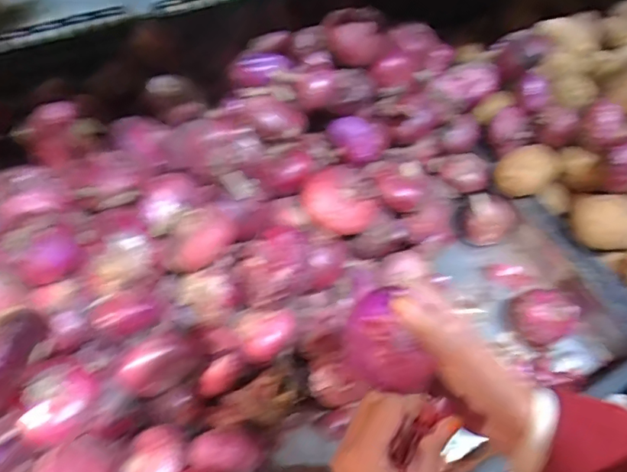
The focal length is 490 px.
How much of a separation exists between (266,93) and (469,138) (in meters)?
0.33

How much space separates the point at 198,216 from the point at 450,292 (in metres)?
0.40

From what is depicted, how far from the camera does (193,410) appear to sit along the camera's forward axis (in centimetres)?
53.2

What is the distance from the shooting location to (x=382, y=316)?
348mm

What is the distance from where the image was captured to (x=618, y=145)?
67.2 cm

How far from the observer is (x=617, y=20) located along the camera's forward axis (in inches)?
41.15

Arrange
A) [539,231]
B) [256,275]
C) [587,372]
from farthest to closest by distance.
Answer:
[539,231] > [587,372] > [256,275]

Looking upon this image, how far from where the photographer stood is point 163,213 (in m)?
0.56

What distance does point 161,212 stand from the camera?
1.852ft

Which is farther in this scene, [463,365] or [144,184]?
[144,184]

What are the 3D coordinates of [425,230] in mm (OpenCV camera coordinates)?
(158, -8, 691)

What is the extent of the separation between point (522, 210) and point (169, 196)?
20.74 inches

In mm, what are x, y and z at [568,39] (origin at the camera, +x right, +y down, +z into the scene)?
(483, -372, 917)

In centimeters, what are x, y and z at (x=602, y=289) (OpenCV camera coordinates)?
(40.9, 7.6, 68.6)

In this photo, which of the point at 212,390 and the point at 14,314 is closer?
the point at 14,314

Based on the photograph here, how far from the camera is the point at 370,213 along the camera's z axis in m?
0.61

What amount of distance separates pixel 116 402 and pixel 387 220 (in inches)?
14.90

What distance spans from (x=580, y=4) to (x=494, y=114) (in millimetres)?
881

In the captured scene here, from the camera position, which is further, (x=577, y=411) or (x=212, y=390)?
(x=212, y=390)

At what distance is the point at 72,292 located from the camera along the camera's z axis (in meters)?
0.52

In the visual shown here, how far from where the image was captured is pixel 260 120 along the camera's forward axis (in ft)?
2.08

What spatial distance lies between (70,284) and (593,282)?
2.198ft

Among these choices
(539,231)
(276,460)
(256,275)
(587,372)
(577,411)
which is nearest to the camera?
(577,411)
